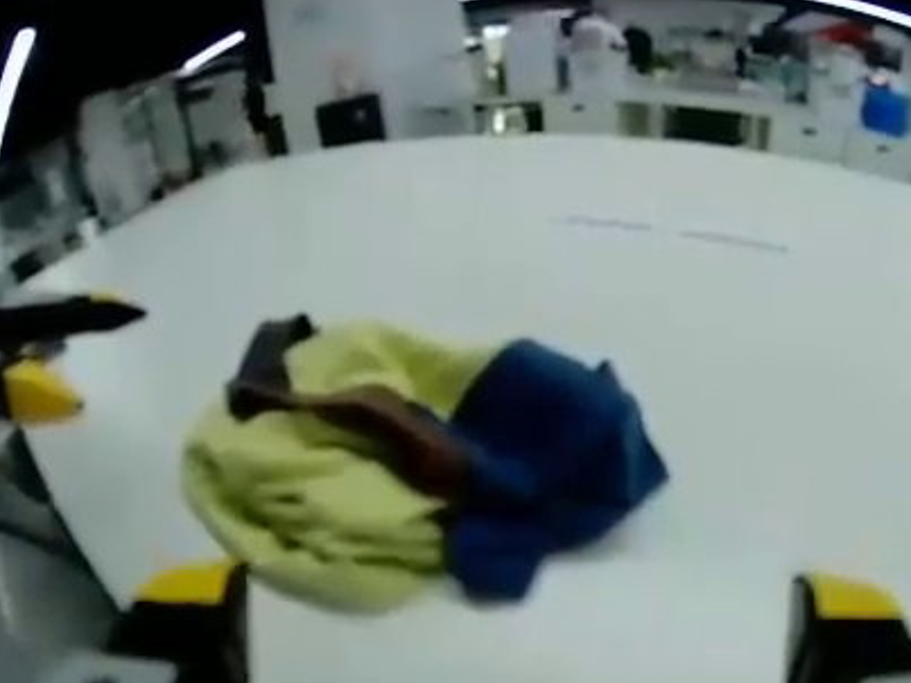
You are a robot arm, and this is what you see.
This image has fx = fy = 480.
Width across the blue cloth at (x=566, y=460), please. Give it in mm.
101 millimetres.
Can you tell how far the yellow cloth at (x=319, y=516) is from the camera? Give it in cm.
19.2 centimetres.
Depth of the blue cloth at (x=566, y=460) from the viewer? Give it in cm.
20.7 centimetres.
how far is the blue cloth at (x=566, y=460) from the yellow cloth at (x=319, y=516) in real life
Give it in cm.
11.4 centimetres.
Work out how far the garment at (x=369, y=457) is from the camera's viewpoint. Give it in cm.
21.3 centimetres.
